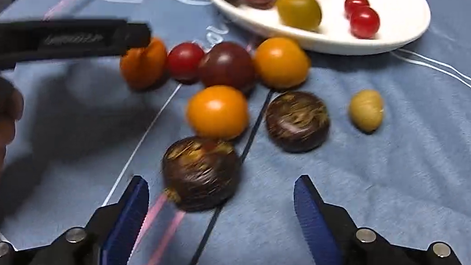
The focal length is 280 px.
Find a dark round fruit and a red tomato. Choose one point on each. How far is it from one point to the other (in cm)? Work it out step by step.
Dark round fruit: at (226, 63), depth ≈ 18.4 cm
Red tomato: at (365, 22), depth ≈ 22.0 cm
Gap across the image ≈ 13.5 cm
Depth gap = 22.0 - 18.4 = 3.6 cm
Straight-line distance = √(gap across the image² + depth gap²) = √(13.5² + 3.6²) = 14.0 cm
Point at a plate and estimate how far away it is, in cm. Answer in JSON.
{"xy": [402, 8], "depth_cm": 25.8}
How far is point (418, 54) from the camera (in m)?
0.225
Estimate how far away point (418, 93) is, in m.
0.192
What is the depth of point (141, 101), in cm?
21.3
